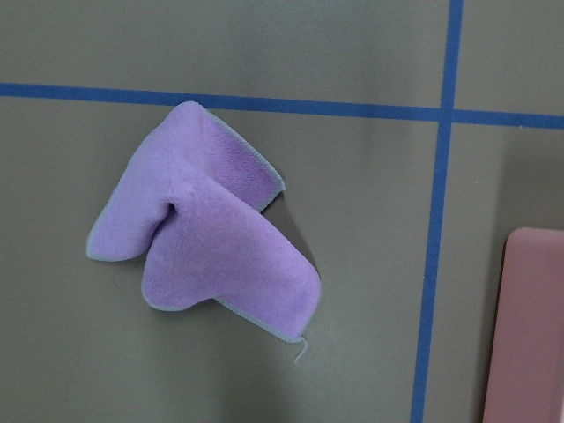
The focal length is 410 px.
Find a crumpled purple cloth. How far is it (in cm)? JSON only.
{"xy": [204, 256], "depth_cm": 26.2}
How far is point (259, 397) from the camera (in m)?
0.328
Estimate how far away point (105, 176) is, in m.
0.317
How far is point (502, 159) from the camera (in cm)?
30.9
